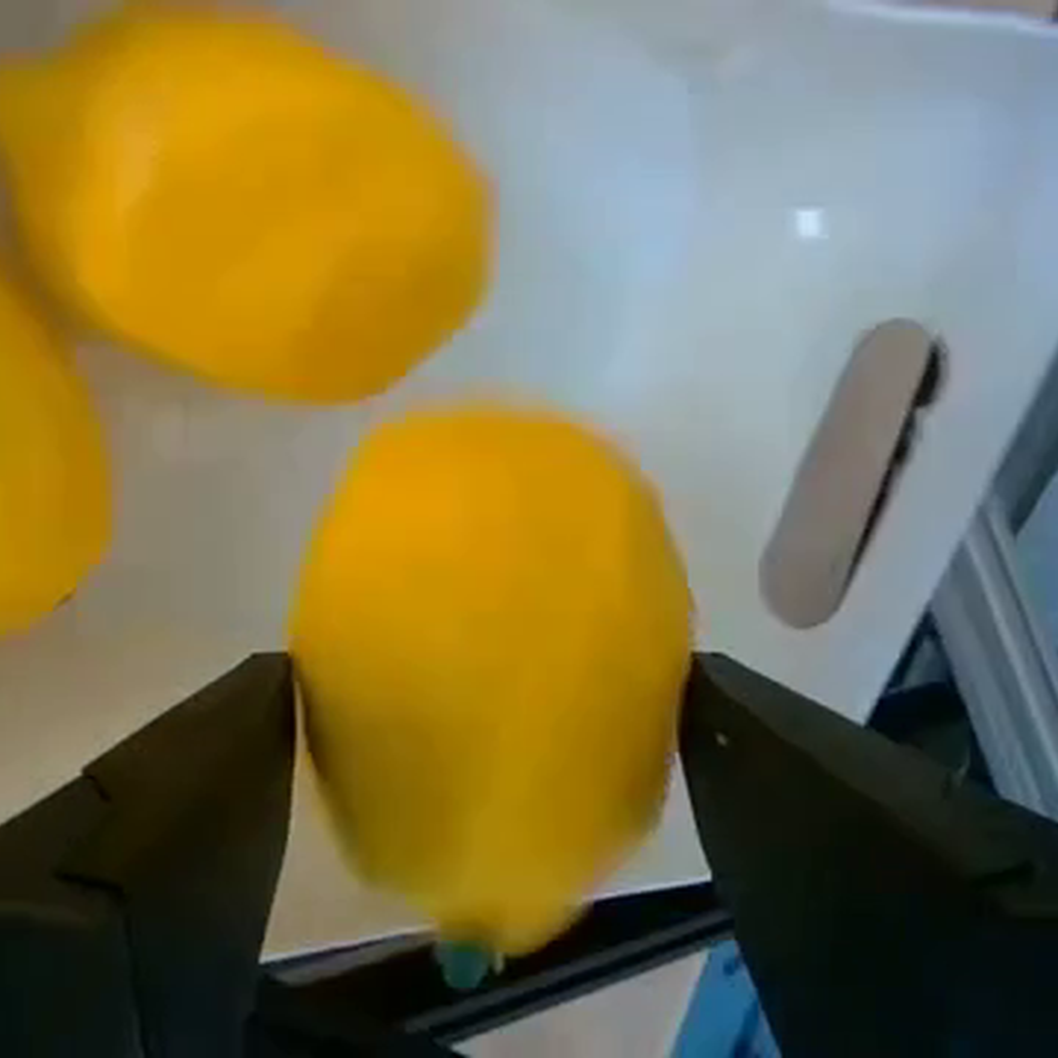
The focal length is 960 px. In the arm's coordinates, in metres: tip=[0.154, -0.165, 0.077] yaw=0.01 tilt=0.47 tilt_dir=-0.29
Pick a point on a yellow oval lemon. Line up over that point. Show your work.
Yellow oval lemon: at (489, 662)
Going straight down, the gripper lands at: (499, 702)
Error right in the picture ≈ -0.006 m
Error up in the picture ≈ 0.012 m
Picture right, in the arm's axes = (cos(yaw), sin(yaw)) = (cos(0.01), sin(0.01)) = (1.000, 0.010)
Picture up, in the arm's axes = (-sin(yaw), cos(yaw)) = (-0.010, 1.000)
Move = error right · picture right + error up · picture up = -0.006 · (1.000, 0.010) + 0.012 · (-0.010, 1.000) = (-0.006, 0.012) m
New position = tip + move = (0.154, -0.165) + (-0.006, 0.012) = (0.148, -0.153) m
Length of the move = √((-0.006)² + 0.012²) = 0.013 m
Lined up before moving (within 0.02 m)? 0.013 < 0.02, so yes
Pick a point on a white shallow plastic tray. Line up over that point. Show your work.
White shallow plastic tray: at (877, 177)
Going straight down, the gripper lands at: (499, 702)
Error right in the picture ≈ 0.083 m
Error up in the picture ≈ 0.049 m
Picture right, in the arm's axes = (cos(yaw), sin(yaw)) = (cos(0.01), sin(0.01)) = (1.000, 0.010)
Picture up, in the arm's axes = (-sin(yaw), cos(yaw)) = (-0.010, 1.000)
Move = error right · picture right + error up · picture up = 0.083 · (1.000, 0.010) + 0.049 · (-0.010, 1.000) = (0.083, 0.050) m
New position = tip + move = (0.154, -0.165) + (0.083, 0.050) = (0.237, -0.115) m
Length of the move = √(0.083² + 0.050²) = 0.097 m
Lined up before moving (within 0.02 m)? 0.097 ≥ 0.02, so no
